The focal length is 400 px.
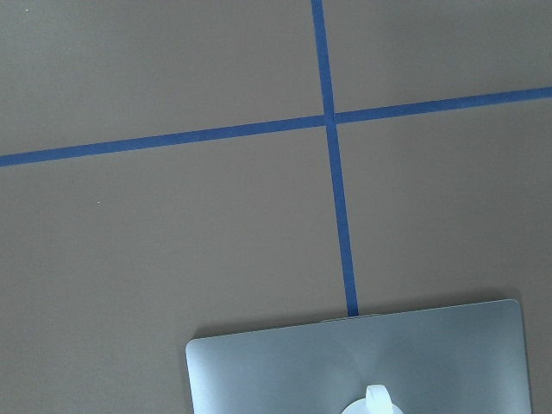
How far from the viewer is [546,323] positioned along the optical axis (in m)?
0.373

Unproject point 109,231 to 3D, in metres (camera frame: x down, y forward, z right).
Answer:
(0.022, 0.378, -0.158)

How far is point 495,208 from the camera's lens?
37.0cm

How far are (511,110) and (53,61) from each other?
428 mm

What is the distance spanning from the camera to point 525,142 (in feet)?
1.206

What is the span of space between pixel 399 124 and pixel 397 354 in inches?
8.34

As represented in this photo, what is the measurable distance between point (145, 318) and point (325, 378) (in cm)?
17.8

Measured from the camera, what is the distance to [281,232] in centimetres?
37.5

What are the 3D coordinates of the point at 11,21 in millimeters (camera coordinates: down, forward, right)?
(-175, 372, -248)

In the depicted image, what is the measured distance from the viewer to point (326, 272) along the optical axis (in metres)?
0.376

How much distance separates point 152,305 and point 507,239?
0.339 m

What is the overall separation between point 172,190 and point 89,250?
9.9 centimetres

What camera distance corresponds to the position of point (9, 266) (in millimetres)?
381

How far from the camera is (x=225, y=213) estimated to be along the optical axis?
376 millimetres

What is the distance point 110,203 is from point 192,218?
0.079 meters

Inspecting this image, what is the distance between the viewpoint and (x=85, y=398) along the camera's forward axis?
15.14 inches

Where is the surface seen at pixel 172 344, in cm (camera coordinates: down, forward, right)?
(12.9, 38.1, -9.9)

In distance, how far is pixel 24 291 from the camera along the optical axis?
0.382m
